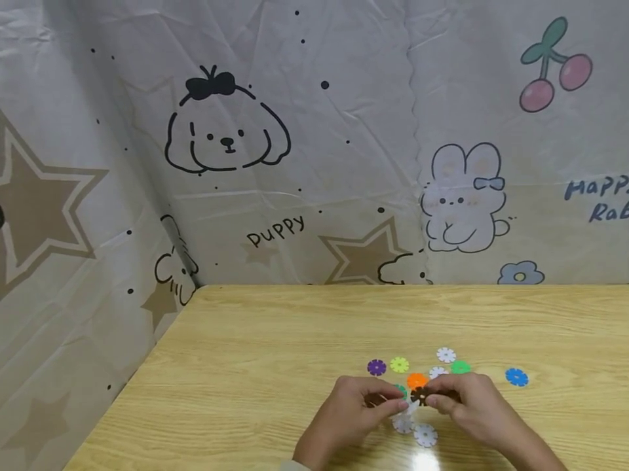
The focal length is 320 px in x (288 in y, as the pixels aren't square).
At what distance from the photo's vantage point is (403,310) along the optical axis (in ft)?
2.154

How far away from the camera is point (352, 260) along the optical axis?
70.4cm

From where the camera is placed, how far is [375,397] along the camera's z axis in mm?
457

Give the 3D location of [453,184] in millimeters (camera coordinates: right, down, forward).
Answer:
(257, -106, 577)

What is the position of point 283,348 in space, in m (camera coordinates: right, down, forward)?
(-0.059, 0.239, 0.622)

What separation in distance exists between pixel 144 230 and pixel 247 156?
9.63 inches

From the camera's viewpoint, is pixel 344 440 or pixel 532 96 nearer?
pixel 344 440

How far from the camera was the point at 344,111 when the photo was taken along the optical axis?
1.774ft

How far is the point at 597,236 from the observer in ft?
1.866

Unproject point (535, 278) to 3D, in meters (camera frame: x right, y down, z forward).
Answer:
(0.471, 0.102, 0.645)

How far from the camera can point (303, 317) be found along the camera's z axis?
68.1cm

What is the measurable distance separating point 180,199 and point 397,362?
550 millimetres

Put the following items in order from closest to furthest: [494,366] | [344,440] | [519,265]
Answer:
[344,440], [494,366], [519,265]

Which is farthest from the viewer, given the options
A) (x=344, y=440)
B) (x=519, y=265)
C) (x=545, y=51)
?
(x=519, y=265)

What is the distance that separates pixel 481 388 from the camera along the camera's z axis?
359 mm

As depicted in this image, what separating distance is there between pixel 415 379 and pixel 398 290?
0.231 m

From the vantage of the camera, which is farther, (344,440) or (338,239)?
(338,239)

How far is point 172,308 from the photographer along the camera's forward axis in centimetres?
72.8

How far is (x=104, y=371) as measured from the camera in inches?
22.21

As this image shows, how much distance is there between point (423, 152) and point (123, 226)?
544 millimetres

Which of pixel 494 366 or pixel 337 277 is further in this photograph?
pixel 337 277

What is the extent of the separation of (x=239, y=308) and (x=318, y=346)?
220mm

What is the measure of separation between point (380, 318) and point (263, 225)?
0.328 m
